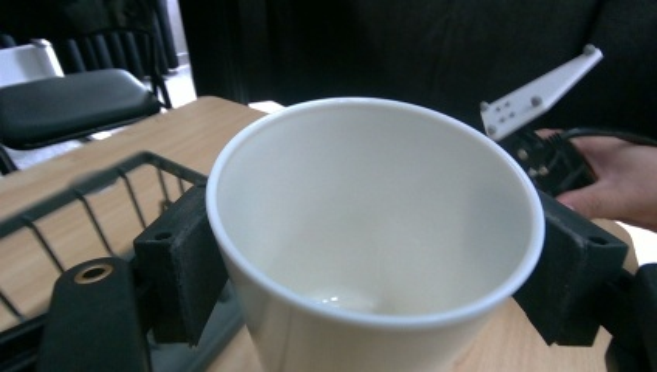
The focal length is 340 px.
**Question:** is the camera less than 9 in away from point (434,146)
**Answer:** yep

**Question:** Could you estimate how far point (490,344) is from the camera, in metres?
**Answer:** 0.233 m

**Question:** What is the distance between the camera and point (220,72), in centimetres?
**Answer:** 135.3 cm

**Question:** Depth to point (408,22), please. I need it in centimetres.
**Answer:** 109.8 cm

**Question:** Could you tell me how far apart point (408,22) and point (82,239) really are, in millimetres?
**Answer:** 1103 mm

